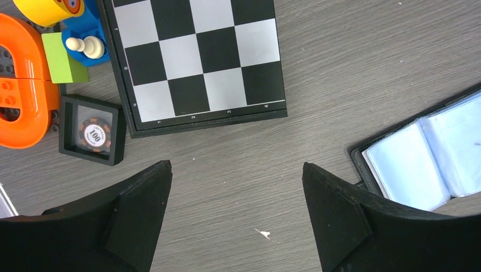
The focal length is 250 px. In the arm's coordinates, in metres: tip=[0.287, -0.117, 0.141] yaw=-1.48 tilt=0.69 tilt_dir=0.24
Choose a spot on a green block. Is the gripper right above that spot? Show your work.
Green block: at (69, 72)
Going straight down, the gripper lands at: (250, 131)
Offset right in the picture ≈ -0.190 m
Offset up in the picture ≈ 0.063 m
Picture right, in the arm's axes = (cos(yaw), sin(yaw)) = (cos(-1.48), sin(-1.48)) = (0.091, -0.996)
Picture up, in the arm's axes = (-sin(yaw), cos(yaw)) = (0.996, 0.091)
Move = offset right · picture right + offset up · picture up = -0.190 · (0.091, -0.996) + 0.063 · (0.996, 0.091) = (0.045, 0.195) m
New position = tip + move = (0.287, -0.117) + (0.045, 0.195) = (0.332, 0.078) m
Length of the move = √(0.045² + 0.195²) = 0.200 m
Lined up (within 0.02 m)? 0.200 ≥ 0.02, so no
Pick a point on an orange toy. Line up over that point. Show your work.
Orange toy: at (29, 92)
Going straight down, the gripper lands at: (250, 131)
Offset right in the picture ≈ -0.239 m
Offset up in the picture ≈ 0.042 m
Picture right, in the arm's axes = (cos(yaw), sin(yaw)) = (cos(-1.48), sin(-1.48)) = (0.091, -0.996)
Picture up, in the arm's axes = (-sin(yaw), cos(yaw)) = (0.996, 0.091)
Move = offset right · picture right + offset up · picture up = -0.239 · (0.091, -0.996) + 0.042 · (0.996, 0.091) = (0.020, 0.242) m
New position = tip + move = (0.287, -0.117) + (0.020, 0.242) = (0.307, 0.125) m
Length of the move = √(0.020² + 0.242²) = 0.243 m
Lined up before the move (within 0.02 m)? 0.243 ≥ 0.02, so no
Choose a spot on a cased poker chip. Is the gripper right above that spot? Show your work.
Cased poker chip: at (94, 128)
Going straight down, the gripper lands at: (250, 131)
Offset right in the picture ≈ -0.181 m
Offset up in the picture ≈ 0.000 m
Picture right, in the arm's axes = (cos(yaw), sin(yaw)) = (cos(-1.48), sin(-1.48)) = (0.091, -0.996)
Picture up, in the arm's axes = (-sin(yaw), cos(yaw)) = (0.996, 0.091)
Move = offset right · picture right + offset up · picture up = -0.181 · (0.091, -0.996) + 0.000 · (0.996, 0.091) = (-0.016, 0.180) m
New position = tip + move = (0.287, -0.117) + (-0.016, 0.180) = (0.271, 0.063) m
Length of the move = √((-0.016)² + 0.180²) = 0.181 m
Lined up (within 0.02 m)? 0.181 ≥ 0.02, so no
